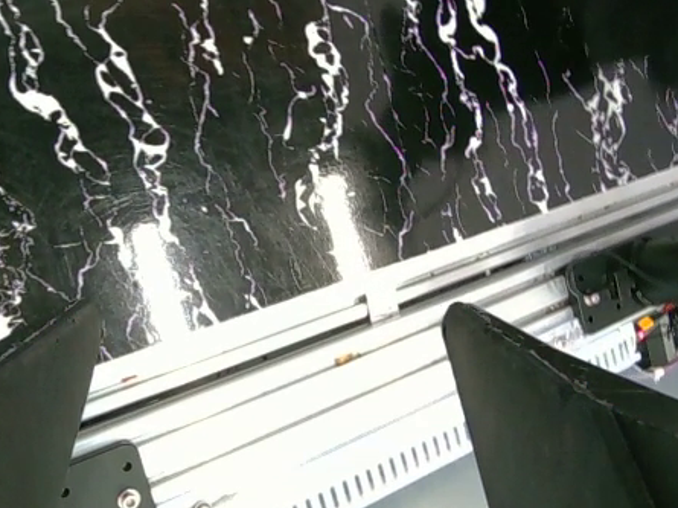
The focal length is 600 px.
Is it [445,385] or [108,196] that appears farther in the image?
[445,385]

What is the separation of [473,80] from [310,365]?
11.49 inches

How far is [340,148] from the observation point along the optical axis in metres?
0.472

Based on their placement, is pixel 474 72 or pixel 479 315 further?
pixel 474 72

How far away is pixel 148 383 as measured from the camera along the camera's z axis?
1.303 ft

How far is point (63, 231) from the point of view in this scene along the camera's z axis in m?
0.371

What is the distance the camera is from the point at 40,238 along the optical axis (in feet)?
1.196

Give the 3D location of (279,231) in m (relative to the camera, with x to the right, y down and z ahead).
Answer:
(-0.045, -0.017, 0.445)

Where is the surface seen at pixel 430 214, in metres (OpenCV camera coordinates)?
(0.076, -0.034, 0.511)

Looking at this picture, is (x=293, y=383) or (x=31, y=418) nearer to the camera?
(x=31, y=418)

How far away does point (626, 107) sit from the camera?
635 mm

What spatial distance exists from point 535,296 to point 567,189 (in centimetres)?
11.1

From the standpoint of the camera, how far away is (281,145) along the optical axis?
1.469 feet

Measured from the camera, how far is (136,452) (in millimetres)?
384

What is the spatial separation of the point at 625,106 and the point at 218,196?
1.476 ft

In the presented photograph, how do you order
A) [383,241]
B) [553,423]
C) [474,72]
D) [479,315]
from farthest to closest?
[474,72] → [383,241] → [479,315] → [553,423]

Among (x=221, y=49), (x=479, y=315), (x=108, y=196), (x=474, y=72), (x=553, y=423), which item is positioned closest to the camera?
(x=553, y=423)

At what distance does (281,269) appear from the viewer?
44.4 centimetres

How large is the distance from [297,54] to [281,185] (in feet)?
0.344

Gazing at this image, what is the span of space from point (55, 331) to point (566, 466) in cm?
9.5

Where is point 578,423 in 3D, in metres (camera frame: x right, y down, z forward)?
(0.034, 0.025, 0.090)

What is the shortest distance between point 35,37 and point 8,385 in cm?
34.9

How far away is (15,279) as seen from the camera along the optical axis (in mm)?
357
